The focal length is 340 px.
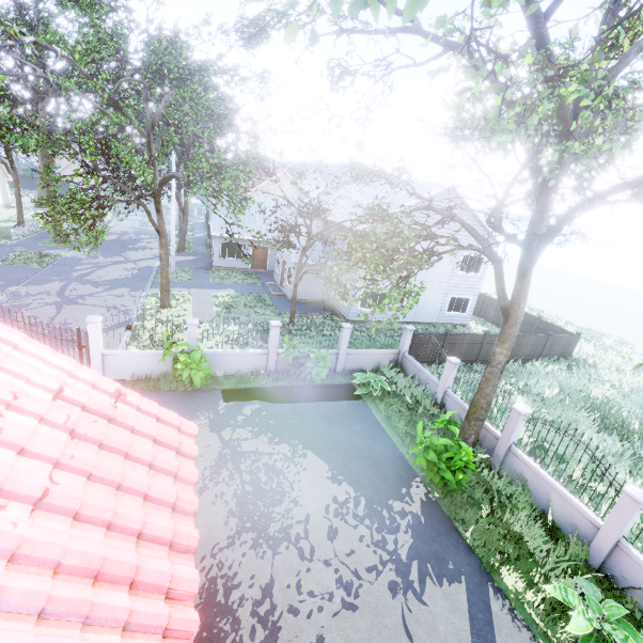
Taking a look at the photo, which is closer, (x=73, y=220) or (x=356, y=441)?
(x=356, y=441)

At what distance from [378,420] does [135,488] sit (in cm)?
1036

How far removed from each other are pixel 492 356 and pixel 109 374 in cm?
1377

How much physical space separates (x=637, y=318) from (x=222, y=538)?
168ft

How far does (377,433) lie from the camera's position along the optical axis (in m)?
12.7

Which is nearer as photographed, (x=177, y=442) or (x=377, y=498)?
(x=177, y=442)

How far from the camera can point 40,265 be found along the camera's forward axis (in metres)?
24.3

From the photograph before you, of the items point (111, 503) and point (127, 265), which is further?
point (127, 265)

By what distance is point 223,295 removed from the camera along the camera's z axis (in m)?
23.9

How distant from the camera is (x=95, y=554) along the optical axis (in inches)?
136

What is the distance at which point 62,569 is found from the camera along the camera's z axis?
10.5ft

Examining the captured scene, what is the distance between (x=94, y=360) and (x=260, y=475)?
25.2ft

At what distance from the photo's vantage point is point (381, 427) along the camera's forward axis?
1303cm

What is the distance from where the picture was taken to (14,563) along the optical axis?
2993mm

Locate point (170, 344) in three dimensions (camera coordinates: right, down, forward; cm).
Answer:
(-573, 88, 1287)

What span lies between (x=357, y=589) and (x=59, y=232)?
16.9 metres

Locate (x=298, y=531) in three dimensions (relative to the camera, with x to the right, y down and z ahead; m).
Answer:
(-0.58, 5.26, 8.53)

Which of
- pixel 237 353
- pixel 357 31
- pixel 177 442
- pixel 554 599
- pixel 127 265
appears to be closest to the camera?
pixel 177 442

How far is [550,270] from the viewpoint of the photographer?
2916 inches

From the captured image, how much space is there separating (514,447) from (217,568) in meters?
9.44

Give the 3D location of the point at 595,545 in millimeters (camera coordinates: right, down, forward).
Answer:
(6957, 5696, 8758)

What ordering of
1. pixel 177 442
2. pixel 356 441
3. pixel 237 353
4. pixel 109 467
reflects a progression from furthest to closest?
pixel 237 353 > pixel 356 441 > pixel 177 442 > pixel 109 467

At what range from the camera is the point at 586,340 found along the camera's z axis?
89.9 ft
